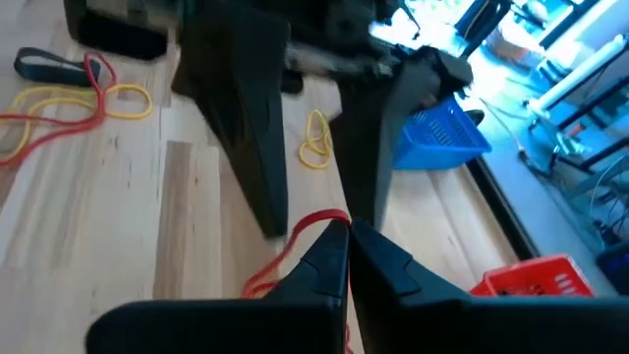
Q1. Pixel (486, 87) vs pixel (167, 73): is the first one farther from the camera? Format: JSON
A1. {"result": true}

Q2. If you measured straight from pixel (490, 65) to pixel (64, 161) with a ruler, what would you get? [mm] Format: JSON
A2. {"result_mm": 4335}

Q3. Depth check: which is nearer the camera, pixel (64, 161) or pixel (191, 27)? Format: JSON
A3. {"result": "pixel (191, 27)"}

Q4. What's the range from the camera to pixel (347, 181)? [mm] Format: JSON
A4. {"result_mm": 156}

Q5. Taking pixel (582, 131) as the reference, how far behind it is pixel (490, 65) in depth? [mm] Format: JSON
A5. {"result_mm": 559}

